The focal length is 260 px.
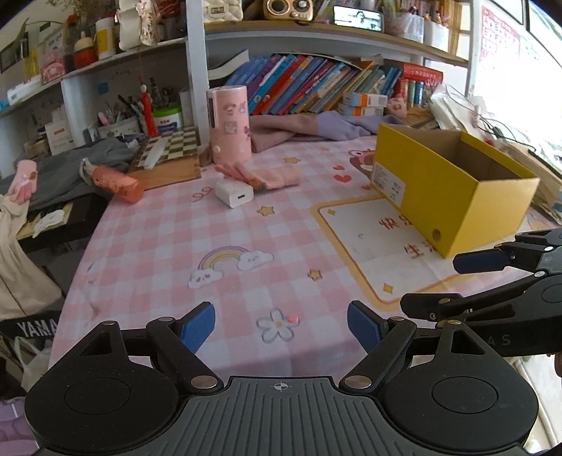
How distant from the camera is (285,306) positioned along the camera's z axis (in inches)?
10.09

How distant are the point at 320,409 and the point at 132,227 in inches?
15.70

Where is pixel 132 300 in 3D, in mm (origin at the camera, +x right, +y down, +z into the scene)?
(-169, 67, 255)

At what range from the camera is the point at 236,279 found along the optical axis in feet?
0.930

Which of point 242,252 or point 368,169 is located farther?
point 368,169

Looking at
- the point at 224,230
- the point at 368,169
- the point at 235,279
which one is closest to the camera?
the point at 235,279

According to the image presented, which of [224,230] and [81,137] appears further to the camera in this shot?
[81,137]

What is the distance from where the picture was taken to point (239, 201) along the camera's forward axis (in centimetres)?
39.6

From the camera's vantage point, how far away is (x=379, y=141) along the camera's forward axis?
39.2 centimetres

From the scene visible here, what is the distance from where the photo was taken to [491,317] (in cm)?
9.6

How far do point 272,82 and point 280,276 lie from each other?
0.612 metres

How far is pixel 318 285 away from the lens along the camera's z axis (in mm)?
276

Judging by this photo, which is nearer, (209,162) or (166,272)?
(166,272)

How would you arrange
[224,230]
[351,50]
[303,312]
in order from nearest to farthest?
[303,312]
[224,230]
[351,50]

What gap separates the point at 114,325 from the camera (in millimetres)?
81

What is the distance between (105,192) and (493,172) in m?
0.762

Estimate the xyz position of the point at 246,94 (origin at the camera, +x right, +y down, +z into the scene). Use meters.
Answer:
(-0.072, -0.289, 0.454)

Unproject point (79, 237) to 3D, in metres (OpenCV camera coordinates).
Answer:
(-0.379, -0.008, 0.385)

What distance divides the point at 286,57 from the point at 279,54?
2.3 centimetres

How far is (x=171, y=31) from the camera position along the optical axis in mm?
501

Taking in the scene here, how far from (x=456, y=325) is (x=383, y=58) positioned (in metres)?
1.059

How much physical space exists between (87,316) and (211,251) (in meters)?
0.178

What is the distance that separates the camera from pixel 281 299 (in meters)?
0.263
